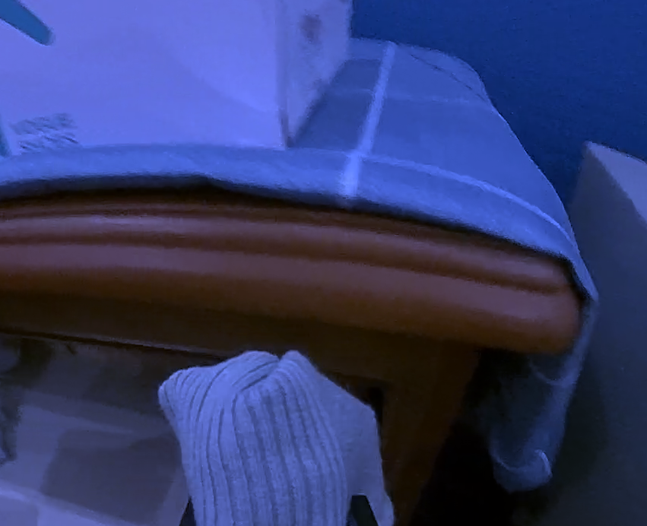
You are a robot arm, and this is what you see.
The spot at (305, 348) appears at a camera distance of 18.6 cm.
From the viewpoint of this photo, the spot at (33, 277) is 13.9 cm away.
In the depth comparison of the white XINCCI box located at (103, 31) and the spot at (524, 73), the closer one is the white XINCCI box located at (103, 31).
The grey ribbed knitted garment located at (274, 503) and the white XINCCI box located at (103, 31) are 16.2 cm apart.
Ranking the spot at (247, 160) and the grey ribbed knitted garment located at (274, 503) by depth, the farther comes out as the spot at (247, 160).
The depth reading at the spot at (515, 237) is 11.9 cm.
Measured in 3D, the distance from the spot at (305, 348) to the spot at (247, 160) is 8.7 cm.
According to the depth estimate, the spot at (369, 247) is 12.4 cm from the camera.
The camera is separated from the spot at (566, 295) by 12.3 cm.
